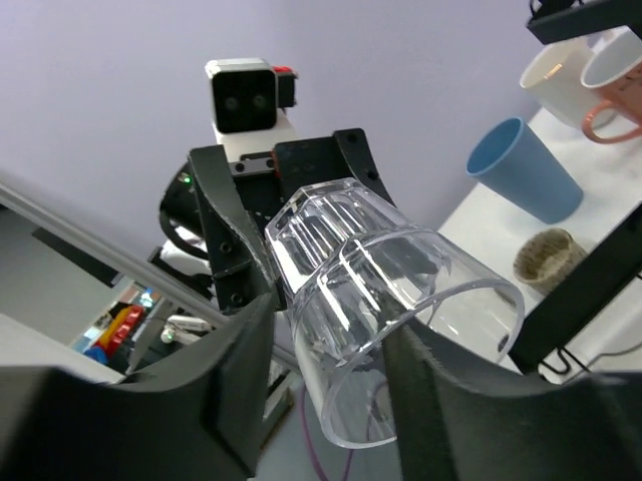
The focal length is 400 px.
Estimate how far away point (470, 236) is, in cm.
65.2
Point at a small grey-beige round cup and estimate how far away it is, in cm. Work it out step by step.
Pixel: (547, 260)
Endpoints: (523, 282), (570, 236)
Size in the image = sqrt((570 - 523)**2 + (282 - 236)**2) = 66 px
Real size ~ 7.0 cm
Depth = focal length * real size / size in the image = 400 * 7.0 / 66 = 42.4 cm
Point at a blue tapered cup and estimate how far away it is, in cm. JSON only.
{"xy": [521, 171], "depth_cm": 45.4}
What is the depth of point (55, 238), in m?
0.939
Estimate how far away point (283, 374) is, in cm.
93.8
